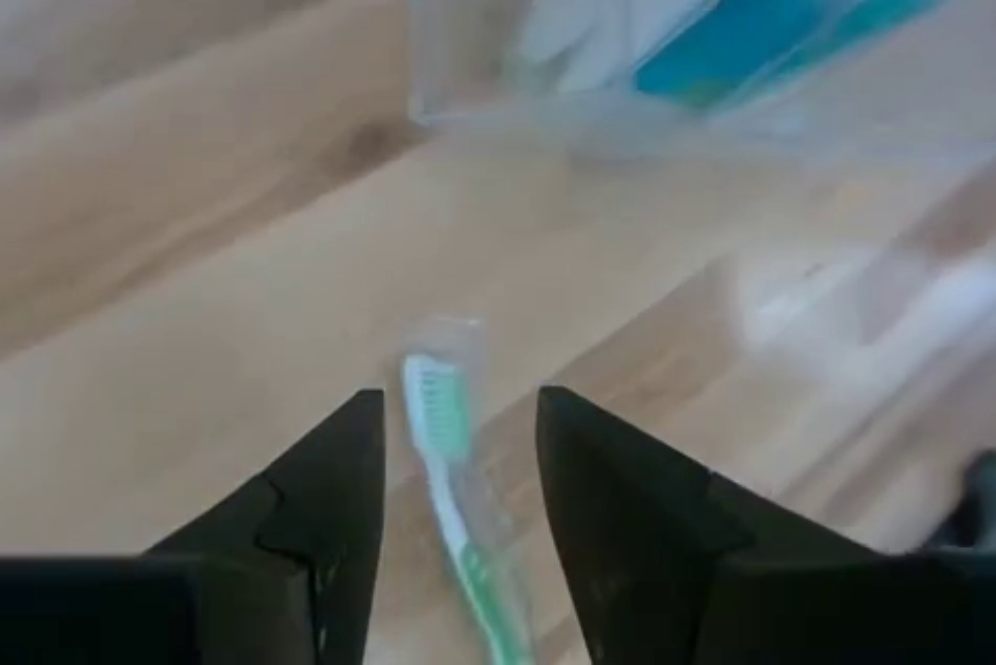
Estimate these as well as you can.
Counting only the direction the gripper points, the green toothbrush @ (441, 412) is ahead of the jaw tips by 8.4 centimeters.
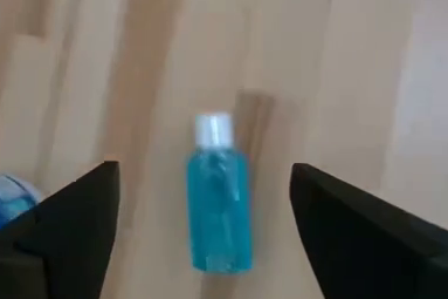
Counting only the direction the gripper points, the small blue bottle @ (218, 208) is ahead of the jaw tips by 8.6 centimeters.
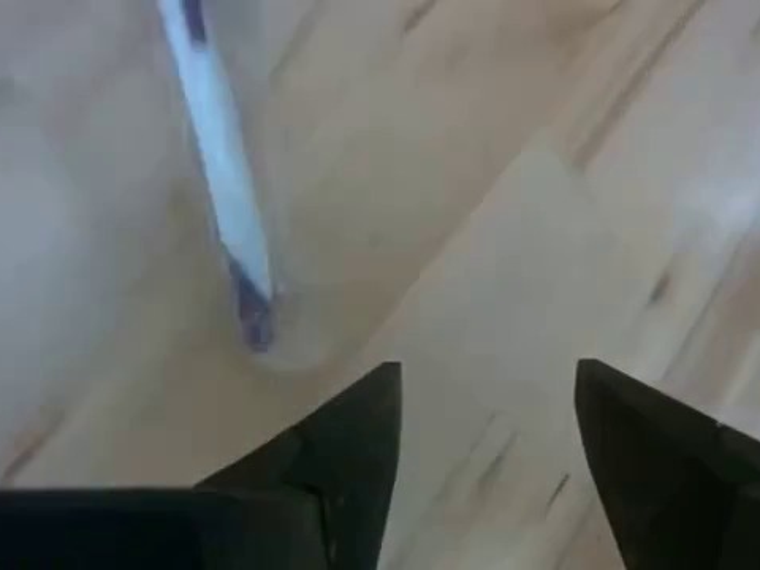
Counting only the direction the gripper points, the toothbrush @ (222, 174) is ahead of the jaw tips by 2.0 centimeters.
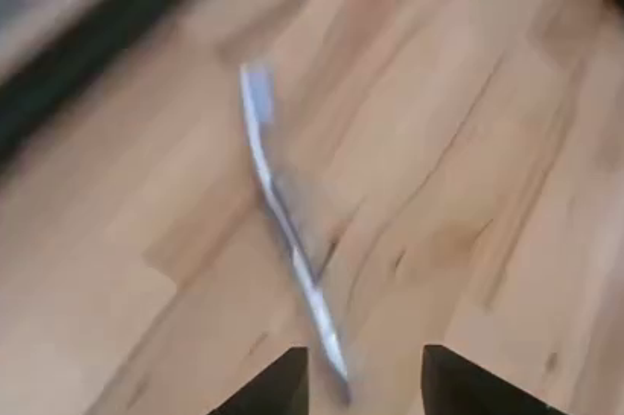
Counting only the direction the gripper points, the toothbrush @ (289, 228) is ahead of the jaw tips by 15.9 centimeters.
